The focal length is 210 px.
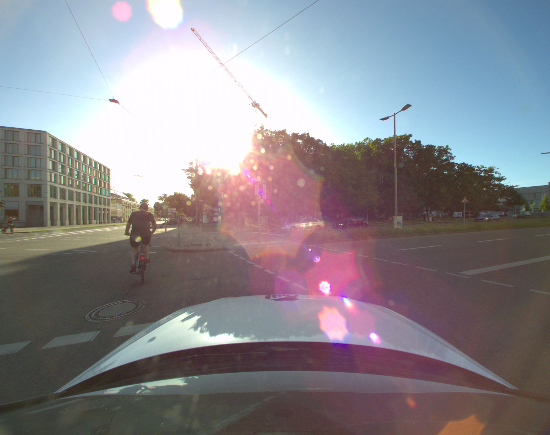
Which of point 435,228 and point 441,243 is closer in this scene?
point 441,243

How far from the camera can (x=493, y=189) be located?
174 ft

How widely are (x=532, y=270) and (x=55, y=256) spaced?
15724mm

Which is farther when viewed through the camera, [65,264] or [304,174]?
[304,174]

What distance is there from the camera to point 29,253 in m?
8.57

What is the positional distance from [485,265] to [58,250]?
16533 millimetres

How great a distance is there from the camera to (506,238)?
38.4 feet

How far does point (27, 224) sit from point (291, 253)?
72.5 m

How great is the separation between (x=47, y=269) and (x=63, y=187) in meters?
72.9

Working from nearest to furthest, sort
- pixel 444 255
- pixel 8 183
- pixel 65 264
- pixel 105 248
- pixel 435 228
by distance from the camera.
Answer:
pixel 65 264 → pixel 444 255 → pixel 105 248 → pixel 435 228 → pixel 8 183

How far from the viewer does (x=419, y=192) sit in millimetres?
43540

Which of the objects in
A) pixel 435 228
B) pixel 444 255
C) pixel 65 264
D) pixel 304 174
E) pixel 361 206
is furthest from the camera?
pixel 361 206

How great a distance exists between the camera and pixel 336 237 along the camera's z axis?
11.5 m

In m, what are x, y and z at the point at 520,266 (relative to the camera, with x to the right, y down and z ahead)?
(7.02, 1.44, 5.98)

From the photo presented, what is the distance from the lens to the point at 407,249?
8.72m

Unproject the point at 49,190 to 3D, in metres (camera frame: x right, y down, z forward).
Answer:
(-56.46, -6.24, 50.63)

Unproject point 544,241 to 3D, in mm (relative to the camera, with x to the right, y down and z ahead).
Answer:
(13768, 1273, 10656)

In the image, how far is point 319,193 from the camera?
29.2m

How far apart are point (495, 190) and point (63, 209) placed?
115 m

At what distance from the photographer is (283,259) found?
7.20 metres

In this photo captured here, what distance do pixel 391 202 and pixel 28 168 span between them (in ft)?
272

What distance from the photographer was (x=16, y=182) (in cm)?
4790

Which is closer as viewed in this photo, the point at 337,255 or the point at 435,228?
the point at 337,255
